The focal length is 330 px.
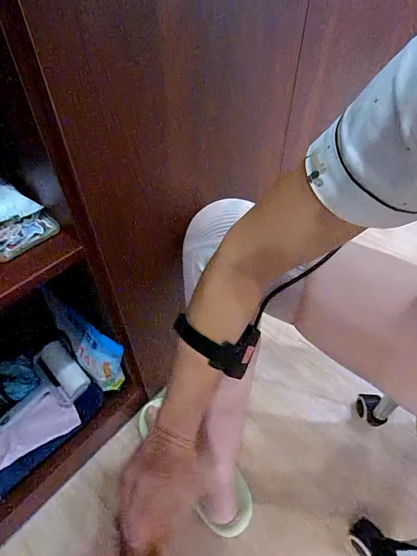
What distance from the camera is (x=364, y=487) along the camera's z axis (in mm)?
653

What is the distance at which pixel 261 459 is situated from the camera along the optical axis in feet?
2.219

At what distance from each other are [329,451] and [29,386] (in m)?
0.589

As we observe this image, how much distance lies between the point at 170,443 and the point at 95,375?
245 millimetres

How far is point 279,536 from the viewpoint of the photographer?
604 mm

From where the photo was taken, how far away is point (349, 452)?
0.692 metres

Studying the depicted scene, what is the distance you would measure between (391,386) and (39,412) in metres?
0.561

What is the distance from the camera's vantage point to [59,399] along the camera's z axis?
0.604m

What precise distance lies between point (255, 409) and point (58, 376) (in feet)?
1.327

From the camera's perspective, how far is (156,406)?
0.703 m

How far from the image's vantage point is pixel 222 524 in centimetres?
56.9

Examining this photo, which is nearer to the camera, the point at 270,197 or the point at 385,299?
the point at 270,197

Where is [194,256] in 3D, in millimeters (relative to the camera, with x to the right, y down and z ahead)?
(-21, -31, 438)

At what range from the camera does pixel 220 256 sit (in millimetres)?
363

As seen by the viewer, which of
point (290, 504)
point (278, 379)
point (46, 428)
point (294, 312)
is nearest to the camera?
point (294, 312)

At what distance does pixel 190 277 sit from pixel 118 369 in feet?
0.792

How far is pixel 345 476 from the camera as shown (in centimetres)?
66.6

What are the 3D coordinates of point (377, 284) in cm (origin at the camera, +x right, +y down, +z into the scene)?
(20.1, 0.5, 40.7)

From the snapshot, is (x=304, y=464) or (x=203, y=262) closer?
(x=203, y=262)

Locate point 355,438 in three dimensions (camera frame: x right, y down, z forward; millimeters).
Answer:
(292, 319, 705)

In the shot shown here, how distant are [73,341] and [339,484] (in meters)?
0.559

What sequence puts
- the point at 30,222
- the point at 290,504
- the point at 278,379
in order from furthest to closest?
1. the point at 278,379
2. the point at 290,504
3. the point at 30,222

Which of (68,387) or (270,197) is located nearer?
(270,197)
